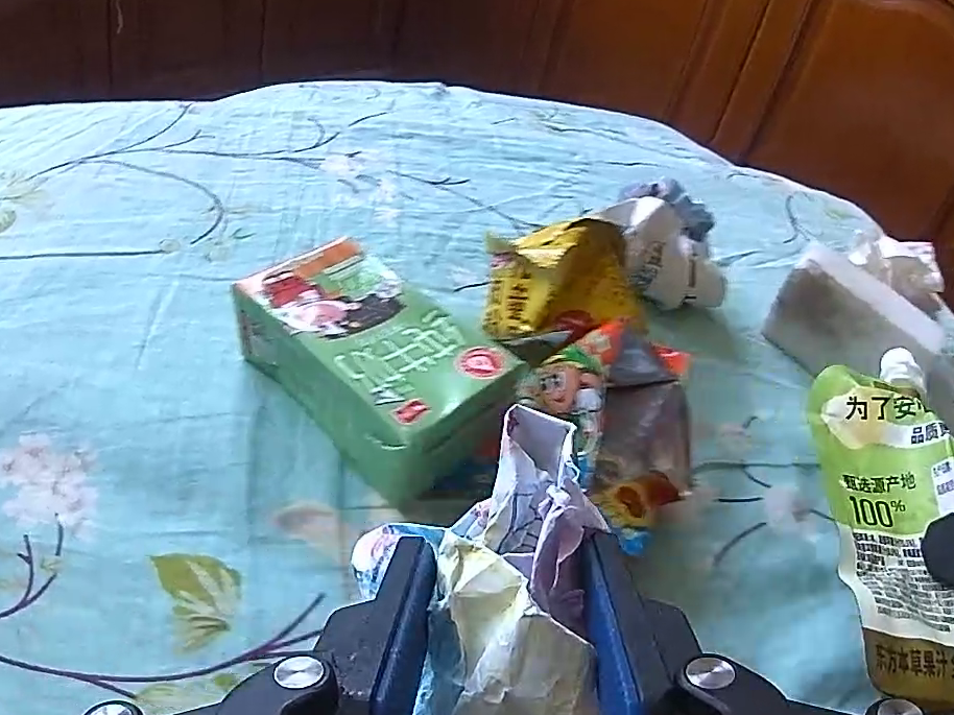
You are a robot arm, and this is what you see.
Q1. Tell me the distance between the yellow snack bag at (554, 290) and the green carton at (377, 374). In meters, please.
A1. 0.07 m or so.

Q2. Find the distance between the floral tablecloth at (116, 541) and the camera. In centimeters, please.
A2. 15 cm.

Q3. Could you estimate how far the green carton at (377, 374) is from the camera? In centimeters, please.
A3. Its depth is about 17 cm.

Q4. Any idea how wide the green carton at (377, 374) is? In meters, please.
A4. Looks like 0.05 m.

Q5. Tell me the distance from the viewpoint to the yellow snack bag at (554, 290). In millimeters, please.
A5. Roughly 210 mm from the viewpoint.

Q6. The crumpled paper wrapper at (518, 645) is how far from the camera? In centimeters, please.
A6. It's about 10 cm away.

